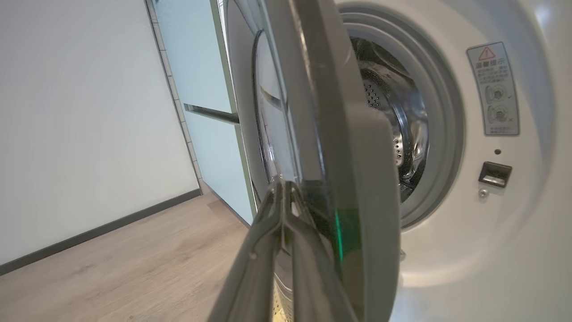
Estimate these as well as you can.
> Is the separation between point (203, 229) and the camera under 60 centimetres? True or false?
false
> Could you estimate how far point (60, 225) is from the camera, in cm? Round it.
~89 centimetres
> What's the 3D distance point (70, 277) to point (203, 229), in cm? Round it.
~45 centimetres
